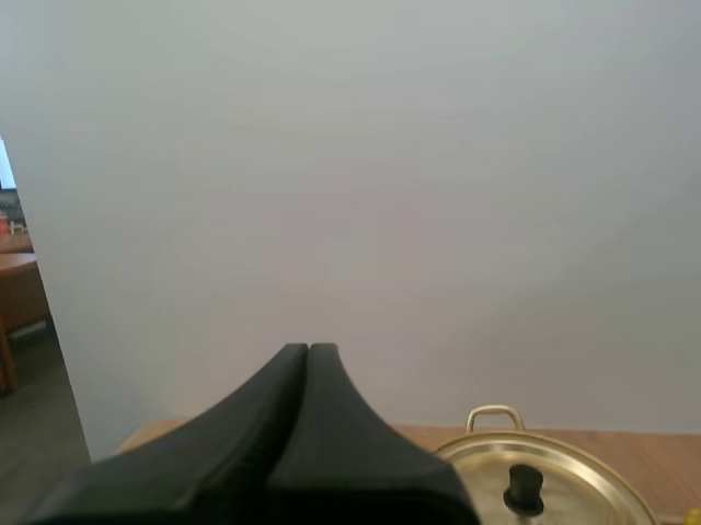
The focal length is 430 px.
What is the direct line distance between the point at column 381, row 326 and the point at column 337, row 50?
(a) 0.184 meters
(b) 0.308 meters
(b) 0.308 meters
How far away does the point at column 381, row 326 sit from the point where this was shot?
(a) 0.508 meters
(b) 0.307 meters
(a) 0.508 meters
What's the depth of the point at column 337, row 50 in this frame?
(a) 0.439 meters
(b) 0.823 meters
(c) 0.234 meters
(d) 1.545 meters
(a) 0.439 meters
camera to the point at column 515, row 401 distance pls
(a) 0.511 meters
(b) 0.276 meters
(a) 0.511 meters
Say the depth of the point at column 168, row 24.
(a) 0.452 meters
(b) 0.985 meters
(c) 0.207 meters
(a) 0.452 meters
Checking: how far is the point at column 164, row 175 from my camera right now?
(a) 1.161 meters
(b) 0.756 meters
(c) 1.783 meters
(d) 0.492 meters
(d) 0.492 meters
Need depth of the point at column 52, row 33 from the camera.
(a) 0.468 meters
(b) 0.195 meters
(c) 0.302 meters
(a) 0.468 meters
